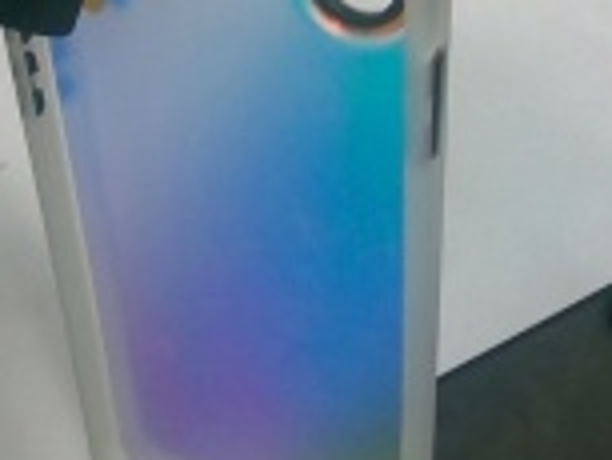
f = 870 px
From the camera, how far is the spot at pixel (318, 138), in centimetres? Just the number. 13.0
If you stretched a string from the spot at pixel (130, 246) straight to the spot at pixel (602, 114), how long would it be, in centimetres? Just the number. 19.3
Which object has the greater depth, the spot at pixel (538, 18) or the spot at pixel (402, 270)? spot at pixel (538, 18)
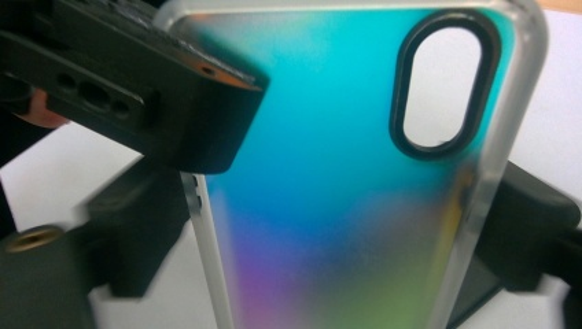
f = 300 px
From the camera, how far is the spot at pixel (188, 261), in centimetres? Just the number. 21.8
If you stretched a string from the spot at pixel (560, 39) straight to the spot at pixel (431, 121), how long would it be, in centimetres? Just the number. 14.6
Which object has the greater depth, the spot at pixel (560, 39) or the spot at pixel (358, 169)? spot at pixel (560, 39)
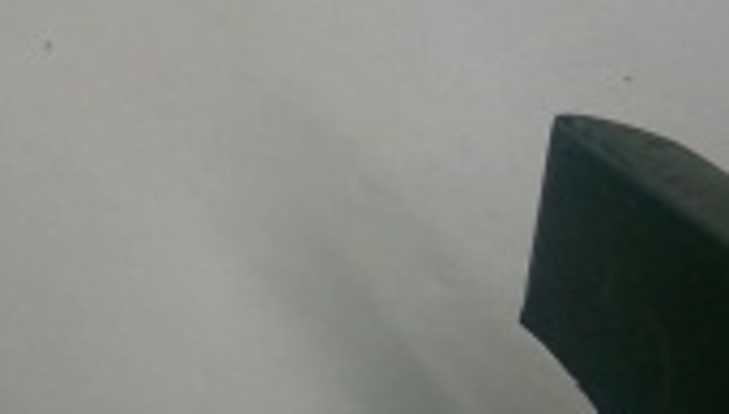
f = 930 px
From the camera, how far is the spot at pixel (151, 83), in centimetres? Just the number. 18.1
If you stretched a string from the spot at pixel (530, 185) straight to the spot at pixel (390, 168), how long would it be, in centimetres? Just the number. 2.4
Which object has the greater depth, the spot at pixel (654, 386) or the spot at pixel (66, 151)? spot at pixel (66, 151)
